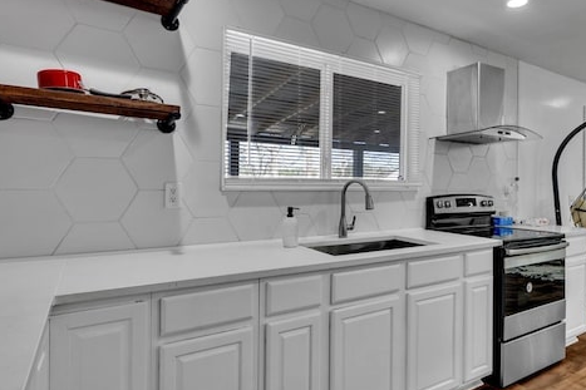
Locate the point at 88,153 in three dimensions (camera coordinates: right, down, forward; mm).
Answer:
(-913, -190, 1856)

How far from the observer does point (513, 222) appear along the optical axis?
10.3ft

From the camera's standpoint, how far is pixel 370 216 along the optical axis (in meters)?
2.64

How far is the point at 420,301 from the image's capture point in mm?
2056

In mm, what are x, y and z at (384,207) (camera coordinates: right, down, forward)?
(649, 87, 2703)

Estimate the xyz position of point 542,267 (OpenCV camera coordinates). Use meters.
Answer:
(1.68, 0.49, 2.51)

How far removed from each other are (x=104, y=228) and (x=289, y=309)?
93 centimetres

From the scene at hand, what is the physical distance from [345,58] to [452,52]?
111 centimetres

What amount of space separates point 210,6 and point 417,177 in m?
1.79

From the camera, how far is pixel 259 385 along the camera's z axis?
163 centimetres

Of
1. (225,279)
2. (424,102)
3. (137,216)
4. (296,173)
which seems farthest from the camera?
(424,102)

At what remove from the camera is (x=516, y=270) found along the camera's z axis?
237 centimetres

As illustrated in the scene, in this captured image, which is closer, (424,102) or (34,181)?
(34,181)

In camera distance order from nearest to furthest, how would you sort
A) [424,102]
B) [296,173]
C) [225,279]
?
[225,279], [296,173], [424,102]

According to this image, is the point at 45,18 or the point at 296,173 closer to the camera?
the point at 45,18

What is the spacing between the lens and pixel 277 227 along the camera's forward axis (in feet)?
7.57

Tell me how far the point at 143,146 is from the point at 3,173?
1.78 ft

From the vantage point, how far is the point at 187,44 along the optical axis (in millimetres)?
2045

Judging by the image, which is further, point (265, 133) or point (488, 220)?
point (488, 220)

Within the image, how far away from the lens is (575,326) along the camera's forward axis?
291cm

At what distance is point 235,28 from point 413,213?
175cm

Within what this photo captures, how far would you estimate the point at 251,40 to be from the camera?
2.23 meters

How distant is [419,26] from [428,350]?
227 centimetres
